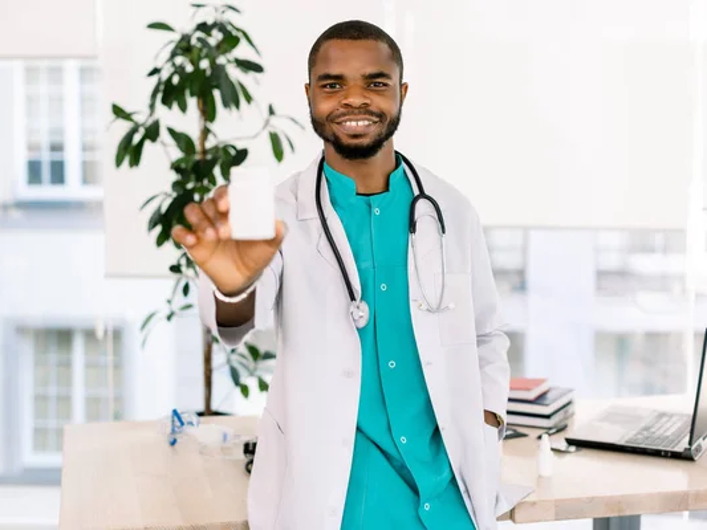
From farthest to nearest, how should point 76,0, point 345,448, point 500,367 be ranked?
point 76,0
point 500,367
point 345,448

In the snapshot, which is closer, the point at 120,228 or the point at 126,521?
the point at 126,521

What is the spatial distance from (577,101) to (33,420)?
2.58 metres

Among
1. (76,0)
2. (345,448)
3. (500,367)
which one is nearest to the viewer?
(345,448)

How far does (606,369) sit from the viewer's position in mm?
3780

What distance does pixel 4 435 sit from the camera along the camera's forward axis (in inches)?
149

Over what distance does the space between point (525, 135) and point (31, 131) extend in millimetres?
1978

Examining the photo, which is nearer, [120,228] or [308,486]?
[308,486]

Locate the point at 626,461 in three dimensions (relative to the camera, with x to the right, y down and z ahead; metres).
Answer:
(0.63, 0.45, 2.07)

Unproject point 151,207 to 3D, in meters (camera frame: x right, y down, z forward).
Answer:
(-0.75, -0.22, 3.35)

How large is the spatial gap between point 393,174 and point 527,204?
186 centimetres

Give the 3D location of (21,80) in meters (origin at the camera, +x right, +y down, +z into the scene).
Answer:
(-1.32, -0.74, 3.58)

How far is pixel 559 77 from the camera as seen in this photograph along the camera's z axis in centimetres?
339

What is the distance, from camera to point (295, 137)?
3.36m

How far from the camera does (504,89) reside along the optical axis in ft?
11.1

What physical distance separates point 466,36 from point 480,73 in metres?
0.15

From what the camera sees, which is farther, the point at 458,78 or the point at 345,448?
the point at 458,78

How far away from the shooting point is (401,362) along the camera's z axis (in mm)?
1559

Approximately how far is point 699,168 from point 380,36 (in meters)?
2.24

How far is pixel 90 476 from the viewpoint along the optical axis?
196 centimetres

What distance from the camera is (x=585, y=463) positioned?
2059 millimetres

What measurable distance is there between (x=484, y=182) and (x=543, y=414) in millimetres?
1260

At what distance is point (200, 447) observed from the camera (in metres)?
2.16
